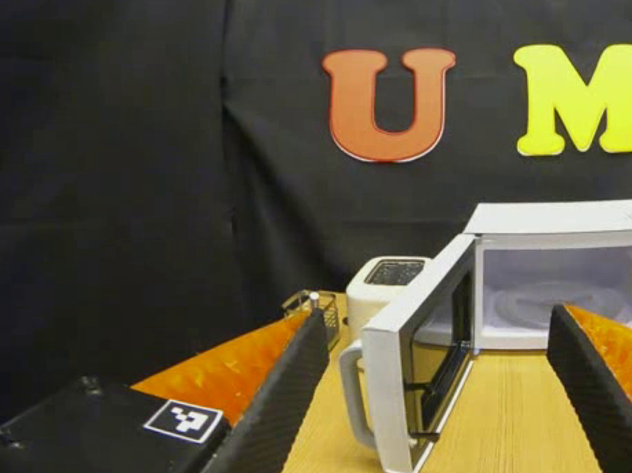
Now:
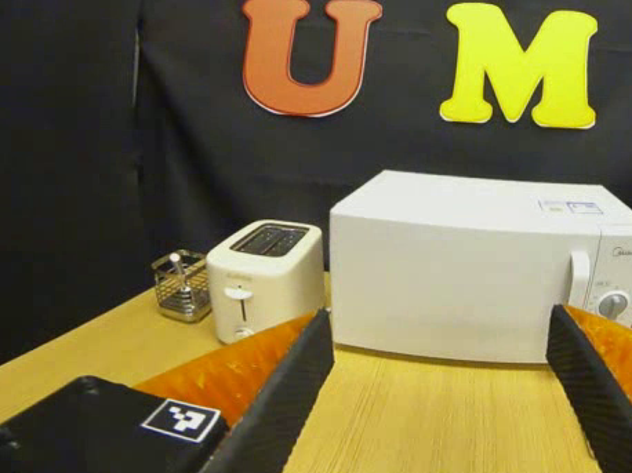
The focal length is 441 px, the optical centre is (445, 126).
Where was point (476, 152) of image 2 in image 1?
[555, 181]
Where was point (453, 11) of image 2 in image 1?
[519, 54]
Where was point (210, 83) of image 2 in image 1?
[298, 136]
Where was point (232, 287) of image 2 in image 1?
[373, 315]
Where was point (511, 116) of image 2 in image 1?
[581, 146]
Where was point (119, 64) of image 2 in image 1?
[206, 119]
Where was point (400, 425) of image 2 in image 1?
[546, 417]
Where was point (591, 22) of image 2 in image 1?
out of view
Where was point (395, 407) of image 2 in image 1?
[536, 403]
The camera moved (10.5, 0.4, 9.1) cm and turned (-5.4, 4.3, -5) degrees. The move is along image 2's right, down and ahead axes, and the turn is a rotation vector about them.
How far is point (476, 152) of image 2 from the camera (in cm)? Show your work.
Match in image 1: (555, 181)
Lens distortion: too large to triangulate
Depth by eye ≈ 91.4 cm
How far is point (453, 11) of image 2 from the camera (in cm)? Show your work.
Match in image 1: (519, 54)
Lens distortion: too large to triangulate
Depth by eye ≈ 90.3 cm
